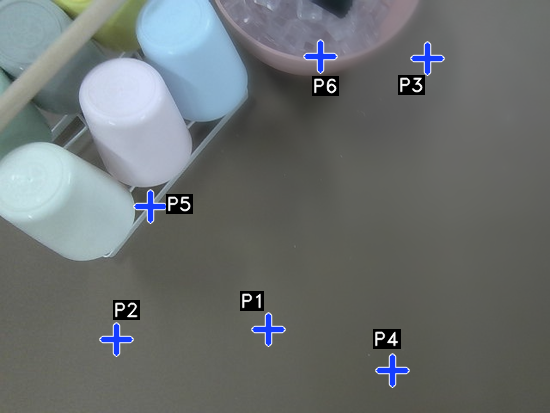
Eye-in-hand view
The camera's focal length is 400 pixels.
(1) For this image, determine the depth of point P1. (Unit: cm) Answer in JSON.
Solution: {"estimate_cm": 40.6}
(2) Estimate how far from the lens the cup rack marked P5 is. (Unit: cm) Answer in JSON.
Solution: {"estimate_cm": 41.4}
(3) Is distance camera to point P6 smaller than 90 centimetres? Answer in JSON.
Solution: {"estimate": true}
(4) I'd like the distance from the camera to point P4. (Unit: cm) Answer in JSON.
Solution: {"estimate_cm": 40.6}
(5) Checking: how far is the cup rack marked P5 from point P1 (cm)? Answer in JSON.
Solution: {"estimate_cm": 17.5}
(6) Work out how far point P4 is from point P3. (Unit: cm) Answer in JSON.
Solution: {"estimate_cm": 34.2}
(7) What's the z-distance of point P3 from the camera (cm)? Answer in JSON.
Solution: {"estimate_cm": 45.4}
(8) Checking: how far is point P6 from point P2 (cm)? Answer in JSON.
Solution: {"estimate_cm": 34.8}
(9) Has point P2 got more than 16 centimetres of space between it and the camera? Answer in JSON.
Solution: {"estimate": true}
